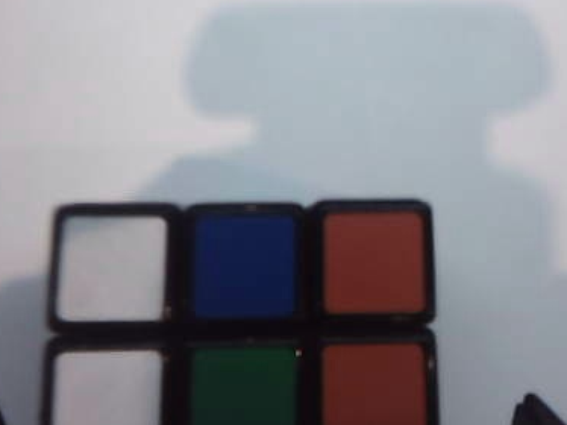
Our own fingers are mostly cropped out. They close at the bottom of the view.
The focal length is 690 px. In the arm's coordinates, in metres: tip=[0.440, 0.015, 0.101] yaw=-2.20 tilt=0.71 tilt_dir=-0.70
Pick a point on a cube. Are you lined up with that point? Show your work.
Cube: pixel (243, 352)
Going straight down, the gripper lands at: (262, 413)
Error right in the picture ≈ -0.003 m
Error up in the picture ≈ 0.009 m
Picture right, in the arm's axes = (cos(yaw), sin(yaw)) = (cos(-2.20), sin(-2.20)) = (-0.589, -0.808)
Picture up, in the arm's axes = (-sin(yaw), cos(yaw)) = (0.808, -0.589)
Move = error right · picture right + error up · picture up = -0.003 · (-0.589, -0.808) + 0.009 · (0.808, -0.589) = (0.009, -0.003) m
New position = tip + move = (0.440, 0.015) + (0.009, -0.003) = (0.449, 0.012) m
Distance to move = √(0.009² + (-0.003)²) = 0.009 m
Lined up (within 0.02 m)? 0.009 < 0.02, so yes
